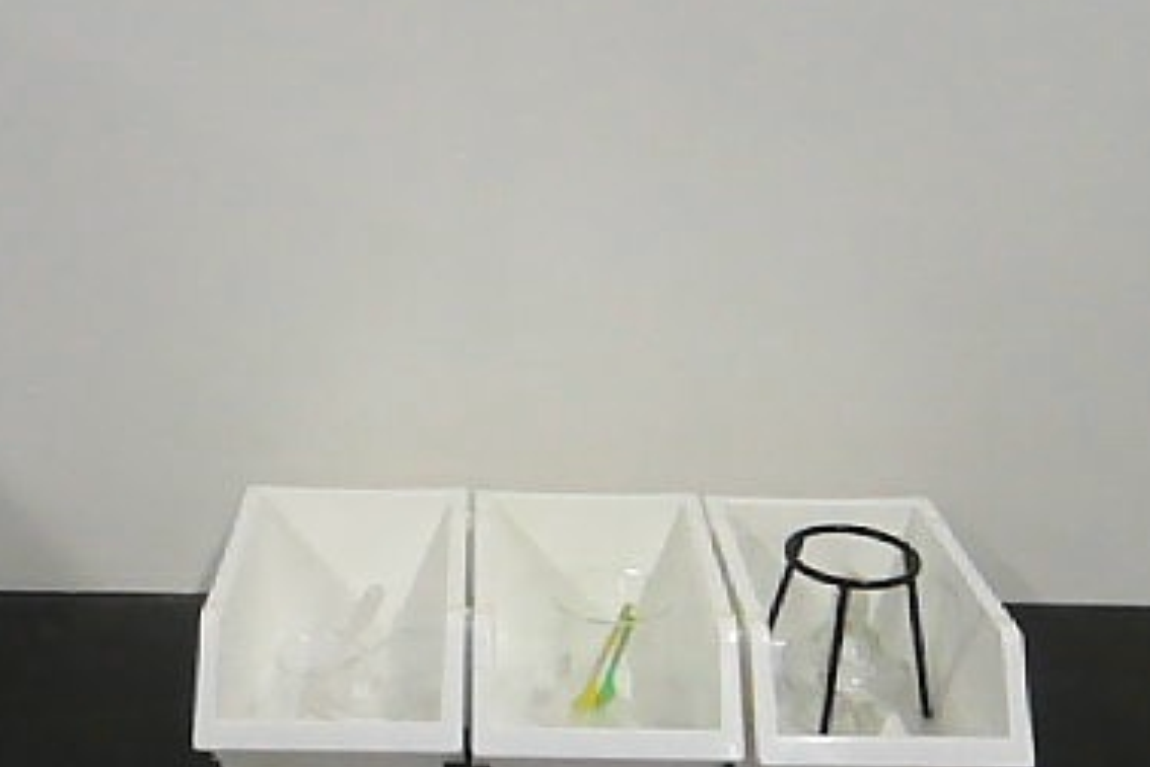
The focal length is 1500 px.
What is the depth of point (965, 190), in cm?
103.1
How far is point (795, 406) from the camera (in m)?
1.083
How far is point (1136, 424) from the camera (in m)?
1.095
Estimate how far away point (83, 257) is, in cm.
104.9
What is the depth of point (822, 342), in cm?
106.2
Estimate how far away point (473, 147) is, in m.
1.018
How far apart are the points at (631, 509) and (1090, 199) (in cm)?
38.1
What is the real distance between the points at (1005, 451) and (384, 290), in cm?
47.3
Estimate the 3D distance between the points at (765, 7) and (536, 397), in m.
0.303
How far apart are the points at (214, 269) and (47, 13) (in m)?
0.197
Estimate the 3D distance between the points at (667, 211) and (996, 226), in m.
0.228
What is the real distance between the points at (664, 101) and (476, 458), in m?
0.285
